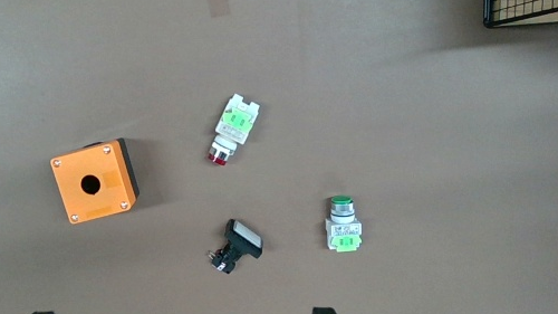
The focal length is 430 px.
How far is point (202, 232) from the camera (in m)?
0.552
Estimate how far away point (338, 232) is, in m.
0.525
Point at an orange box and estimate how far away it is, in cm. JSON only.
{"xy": [95, 178], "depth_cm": 48.9}
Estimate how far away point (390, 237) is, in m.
0.555
